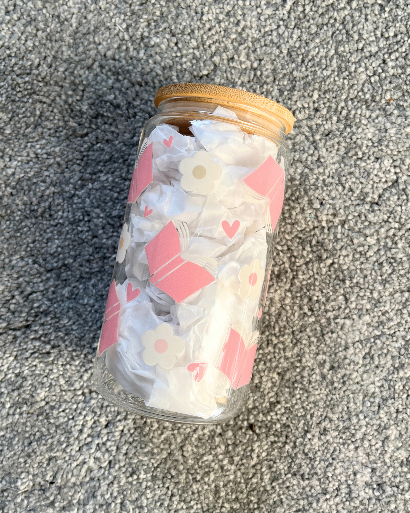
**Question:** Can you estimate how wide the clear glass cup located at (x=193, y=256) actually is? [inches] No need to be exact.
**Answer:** 3 inches

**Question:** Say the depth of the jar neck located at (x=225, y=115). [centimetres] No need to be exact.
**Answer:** 32 centimetres

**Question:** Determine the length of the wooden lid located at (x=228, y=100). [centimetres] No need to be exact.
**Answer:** 7 centimetres

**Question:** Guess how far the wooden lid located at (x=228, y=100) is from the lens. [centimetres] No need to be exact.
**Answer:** 32 centimetres

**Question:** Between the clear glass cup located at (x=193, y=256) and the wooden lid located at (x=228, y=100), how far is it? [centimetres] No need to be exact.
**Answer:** 8 centimetres

